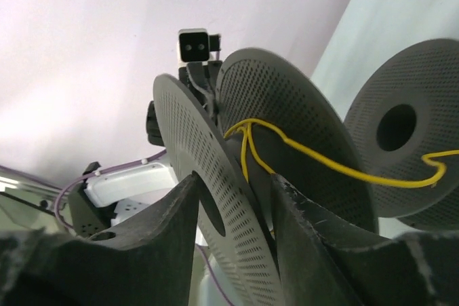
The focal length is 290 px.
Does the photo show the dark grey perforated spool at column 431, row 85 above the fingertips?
Yes.
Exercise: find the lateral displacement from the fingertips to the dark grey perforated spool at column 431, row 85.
Right 19.5 cm.
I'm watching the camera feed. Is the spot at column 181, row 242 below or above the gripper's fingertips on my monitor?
Below.
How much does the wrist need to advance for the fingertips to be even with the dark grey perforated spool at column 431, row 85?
14.6 cm.
